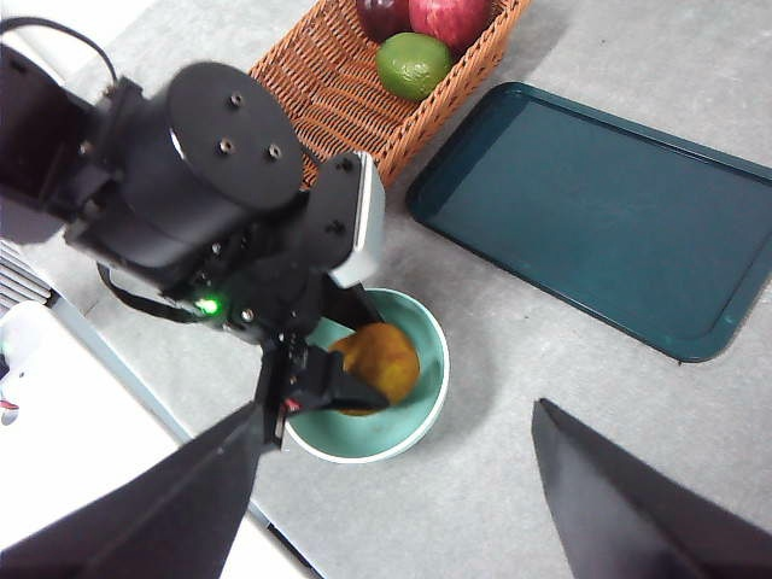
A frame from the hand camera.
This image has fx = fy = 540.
Suppose two copies of the flat dark tray at (603, 217) slid sideways at the same speed in opposite directions. Which way, left or right, is the one that exits the photo first going? Answer: Right.
Turning the image 90 degrees clockwise, in which half would the flat dark tray at (603, 217) land, top or bottom? Answer: Bottom.
